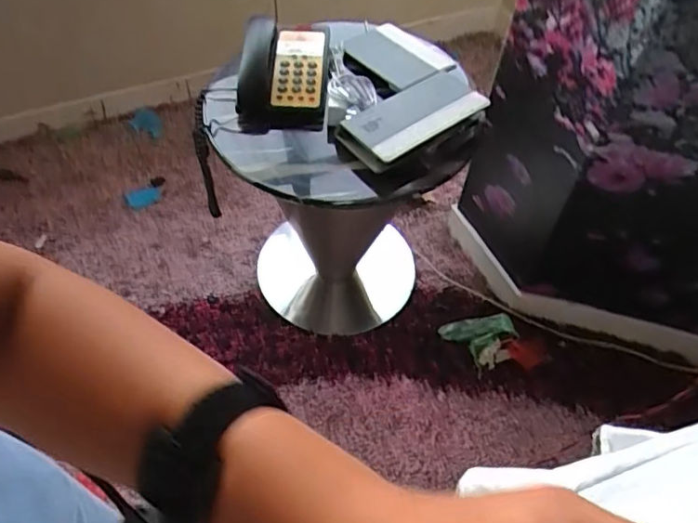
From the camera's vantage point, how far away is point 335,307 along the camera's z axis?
4.723ft

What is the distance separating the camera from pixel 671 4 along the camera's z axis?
2.574 ft

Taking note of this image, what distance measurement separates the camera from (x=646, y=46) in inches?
32.93

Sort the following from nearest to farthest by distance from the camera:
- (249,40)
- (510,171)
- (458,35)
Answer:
(249,40) < (510,171) < (458,35)

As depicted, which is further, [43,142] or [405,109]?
[43,142]

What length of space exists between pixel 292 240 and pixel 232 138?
973 millimetres

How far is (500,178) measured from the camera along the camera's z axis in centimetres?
126.4

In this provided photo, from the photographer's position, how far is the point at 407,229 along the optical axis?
4.942ft

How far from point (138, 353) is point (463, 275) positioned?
124.0cm

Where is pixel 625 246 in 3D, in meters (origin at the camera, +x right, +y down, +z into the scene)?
(0.535, -0.029, 1.147)

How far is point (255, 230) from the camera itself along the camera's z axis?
4.718 ft

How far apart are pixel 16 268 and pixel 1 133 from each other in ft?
4.779

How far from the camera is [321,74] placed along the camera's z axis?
3.215 feet

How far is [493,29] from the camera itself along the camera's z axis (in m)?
2.039

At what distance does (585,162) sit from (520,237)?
300mm

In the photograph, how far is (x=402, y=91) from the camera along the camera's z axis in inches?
38.11

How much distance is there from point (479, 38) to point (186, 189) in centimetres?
122.2

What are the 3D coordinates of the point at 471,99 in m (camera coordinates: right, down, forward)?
(0.194, -0.257, 0.925)

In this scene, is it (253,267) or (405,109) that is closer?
(405,109)

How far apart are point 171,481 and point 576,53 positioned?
0.956 metres

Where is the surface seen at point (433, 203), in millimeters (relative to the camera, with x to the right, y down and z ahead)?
(220, -151, 1515)

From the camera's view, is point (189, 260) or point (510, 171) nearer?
point (510, 171)

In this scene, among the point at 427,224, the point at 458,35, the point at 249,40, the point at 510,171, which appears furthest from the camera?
the point at 458,35
